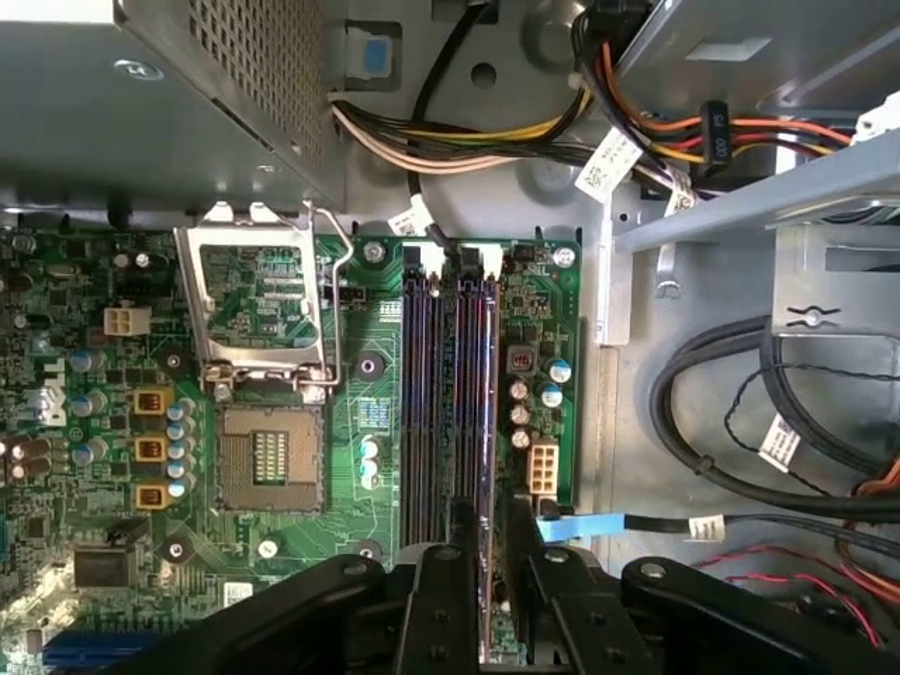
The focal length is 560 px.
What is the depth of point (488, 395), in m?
0.201
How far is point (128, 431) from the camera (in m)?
0.215
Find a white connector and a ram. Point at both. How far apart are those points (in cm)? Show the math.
White connector: pixel (540, 467), depth ~ 20.7 cm
Ram: pixel (488, 421), depth ~ 20.0 cm
Offset across the image ~ 2.7 cm
Depth offset = 20.7 - 20.0 = 0.7 cm
Total distance = sqrt(offset across the image**2 + depth offset**2) = sqrt(2.7**2 + 0.7**2) = 2.8 cm
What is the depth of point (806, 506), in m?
0.205
